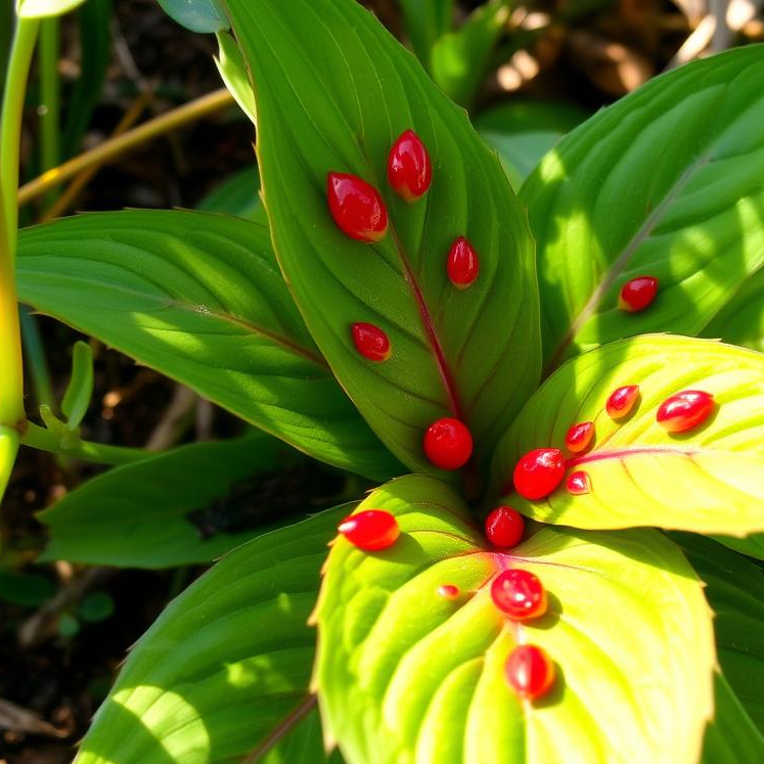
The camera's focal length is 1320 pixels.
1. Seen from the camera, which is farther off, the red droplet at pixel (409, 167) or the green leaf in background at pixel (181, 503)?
the green leaf in background
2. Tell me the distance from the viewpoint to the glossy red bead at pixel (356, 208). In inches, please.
I'd estimate 7 inches.
